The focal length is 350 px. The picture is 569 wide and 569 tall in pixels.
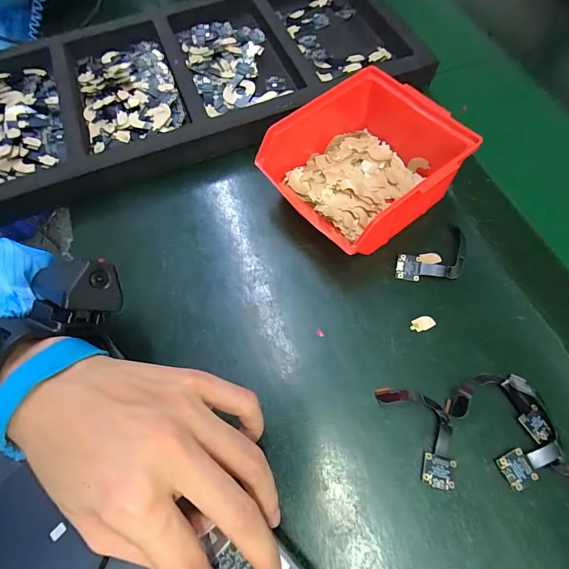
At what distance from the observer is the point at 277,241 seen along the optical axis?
0.310 metres

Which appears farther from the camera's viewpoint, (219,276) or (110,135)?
(110,135)

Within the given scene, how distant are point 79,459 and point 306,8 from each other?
48.6 cm

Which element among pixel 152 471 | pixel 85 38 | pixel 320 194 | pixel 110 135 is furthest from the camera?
pixel 85 38

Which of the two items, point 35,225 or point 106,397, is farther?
point 35,225

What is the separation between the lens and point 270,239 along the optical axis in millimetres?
312

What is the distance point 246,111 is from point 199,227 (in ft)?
0.388

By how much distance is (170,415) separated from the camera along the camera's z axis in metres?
0.172

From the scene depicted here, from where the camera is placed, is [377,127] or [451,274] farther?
[377,127]

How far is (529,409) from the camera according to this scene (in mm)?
240

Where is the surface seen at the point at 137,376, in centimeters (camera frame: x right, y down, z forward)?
(-8.0, 5.0, 19.4)

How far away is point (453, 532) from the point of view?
217 mm

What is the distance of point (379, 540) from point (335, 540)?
0.026m

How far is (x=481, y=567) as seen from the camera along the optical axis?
0.209 m

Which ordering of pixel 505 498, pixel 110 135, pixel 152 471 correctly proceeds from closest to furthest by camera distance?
pixel 152 471
pixel 505 498
pixel 110 135

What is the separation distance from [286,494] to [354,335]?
0.117m

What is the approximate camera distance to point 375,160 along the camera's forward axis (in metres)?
0.325

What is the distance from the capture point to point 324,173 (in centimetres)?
32.1

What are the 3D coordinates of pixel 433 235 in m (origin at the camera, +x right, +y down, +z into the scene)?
(0.127, -0.042, 0.302)

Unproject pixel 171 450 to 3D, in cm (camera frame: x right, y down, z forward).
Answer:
(-5.1, 7.4, 15.9)

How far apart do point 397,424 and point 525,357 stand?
0.105 m

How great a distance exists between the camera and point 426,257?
29.1 centimetres

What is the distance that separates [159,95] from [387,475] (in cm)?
39.3
